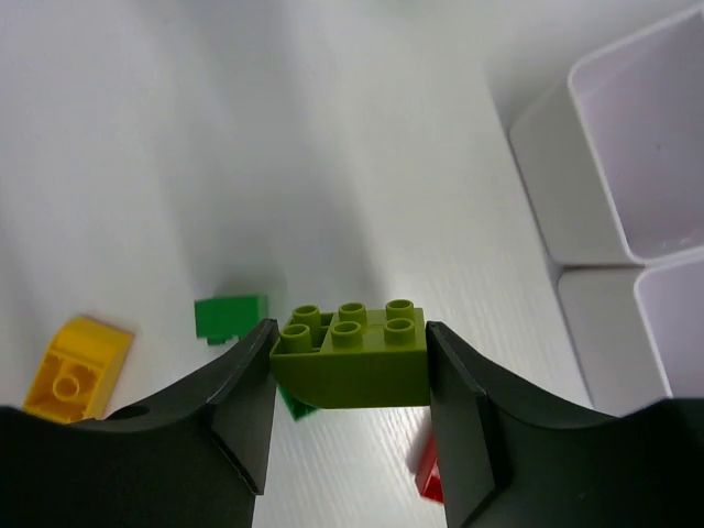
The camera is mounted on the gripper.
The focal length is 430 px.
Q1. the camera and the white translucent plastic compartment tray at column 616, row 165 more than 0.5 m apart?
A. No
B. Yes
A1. A. No

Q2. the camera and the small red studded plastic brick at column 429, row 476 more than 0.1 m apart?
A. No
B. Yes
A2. B. Yes

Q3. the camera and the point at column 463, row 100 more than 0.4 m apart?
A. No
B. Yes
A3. A. No

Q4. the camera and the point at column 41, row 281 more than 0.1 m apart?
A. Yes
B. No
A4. A. Yes

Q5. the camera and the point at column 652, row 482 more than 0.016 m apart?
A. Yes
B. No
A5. A. Yes

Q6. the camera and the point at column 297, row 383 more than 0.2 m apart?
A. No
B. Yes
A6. A. No

